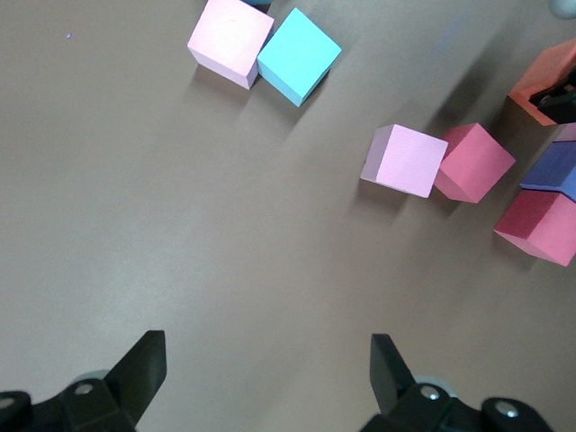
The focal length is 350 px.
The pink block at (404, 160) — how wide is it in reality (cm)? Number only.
7.7

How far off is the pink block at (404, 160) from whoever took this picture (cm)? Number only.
35.0

